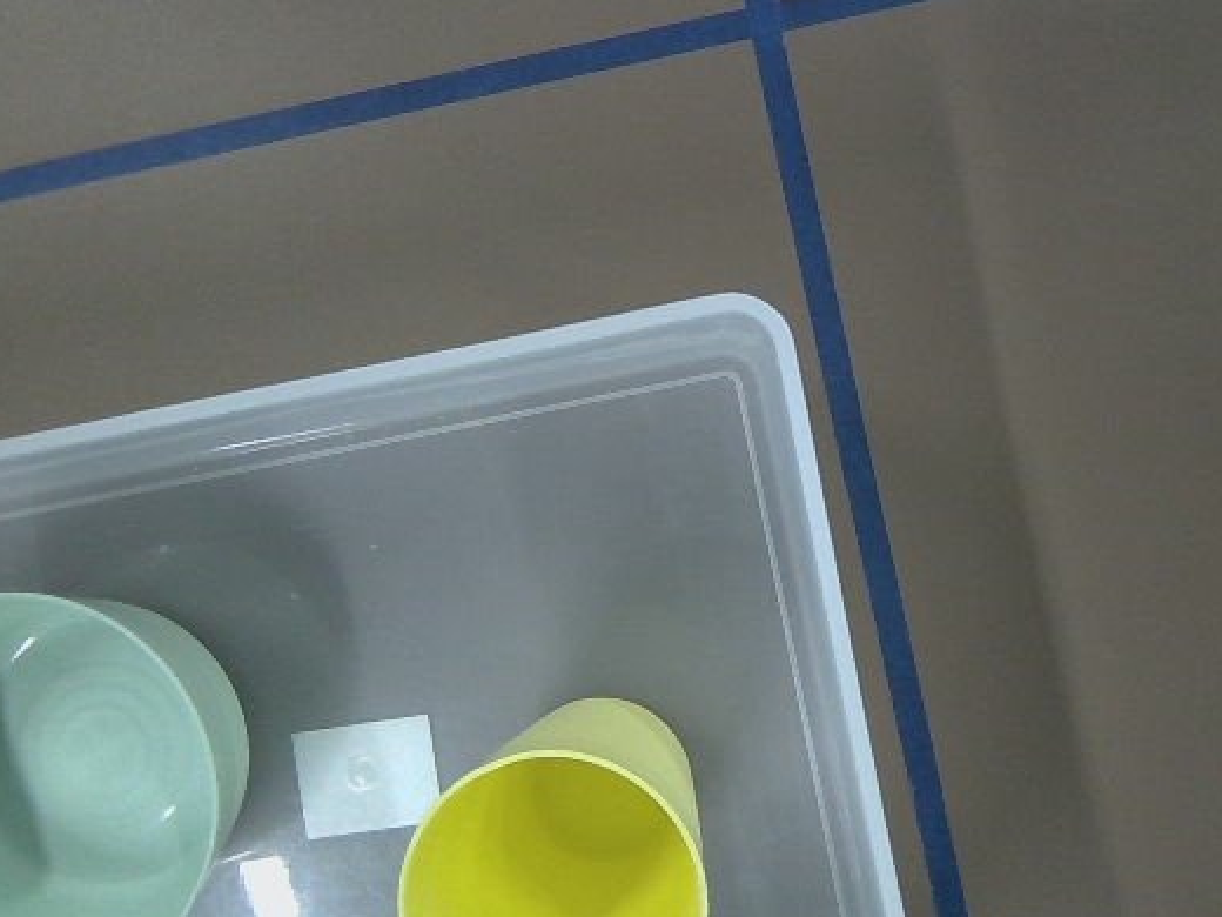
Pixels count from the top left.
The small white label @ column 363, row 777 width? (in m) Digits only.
0.044

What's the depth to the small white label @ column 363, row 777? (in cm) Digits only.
35.1

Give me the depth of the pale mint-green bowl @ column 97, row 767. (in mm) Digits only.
352

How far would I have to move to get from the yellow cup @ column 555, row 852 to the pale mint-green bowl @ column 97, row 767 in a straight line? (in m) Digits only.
0.153

